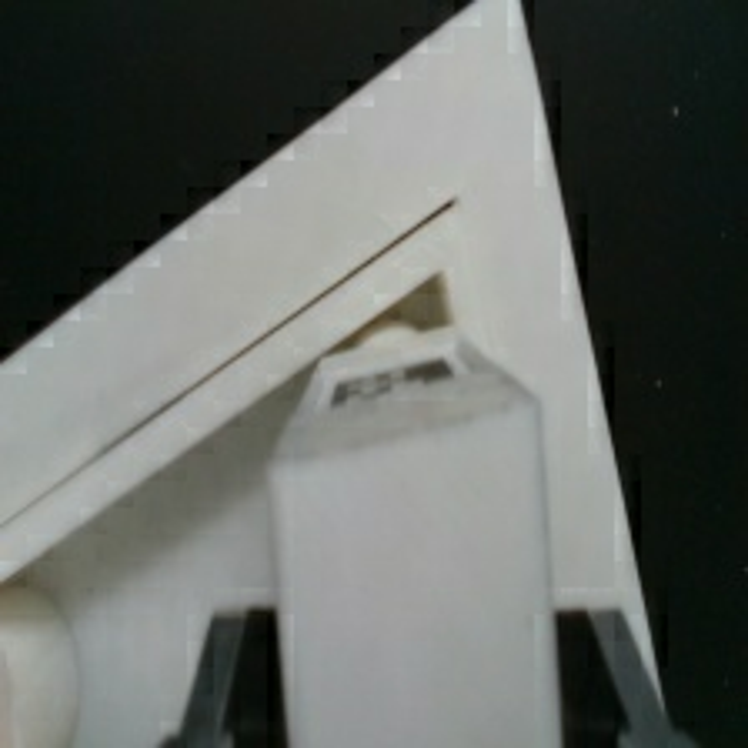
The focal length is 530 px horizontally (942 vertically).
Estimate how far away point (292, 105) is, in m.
0.145
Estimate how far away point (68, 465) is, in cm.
12.8
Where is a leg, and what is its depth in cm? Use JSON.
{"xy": [402, 552], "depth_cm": 5.9}
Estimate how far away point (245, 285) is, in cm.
12.2
